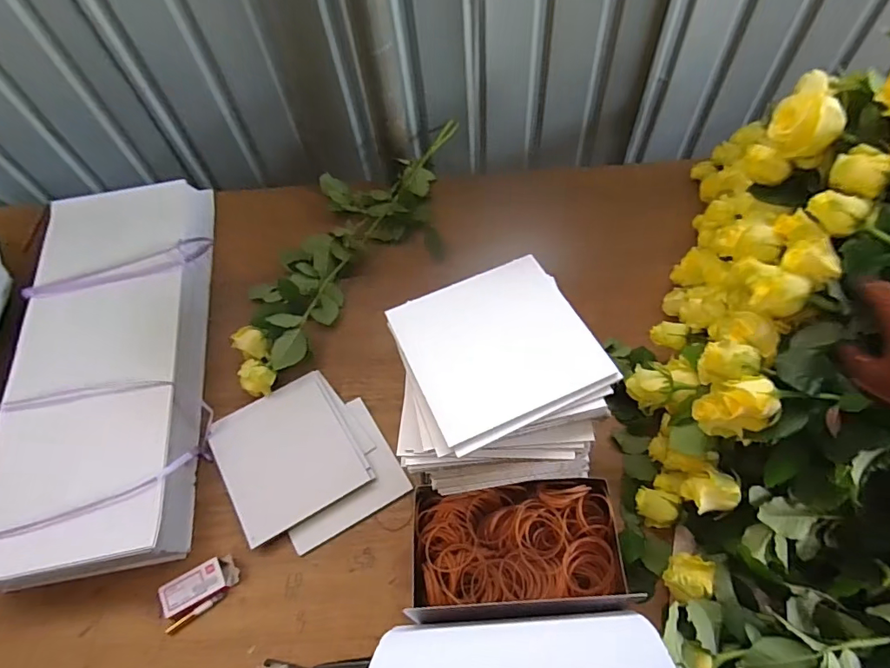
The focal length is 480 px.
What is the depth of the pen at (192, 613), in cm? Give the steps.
Opposite edges: (165, 632), (227, 591)
True span parallel to the image plane ~ 8.4 cm
Apparent span = sqrt((227 - 165)**2 + (632 - 591)**2) = 74 px
Distance from the camera = focal length * true span / apparent span = 480 * 8.4 / 74 = 54.5 cm
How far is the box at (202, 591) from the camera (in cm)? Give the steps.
Opposite edges: (161, 614), (238, 569)
True span parallel to the image plane ~ 10.3 cm
Apparent span = sqrt((238 - 161)**2 + (614 - 569)**2) = 89 px
Distance from the camera = focal length * true span / apparent span = 480 * 10.3 / 89 = 55.6 cm
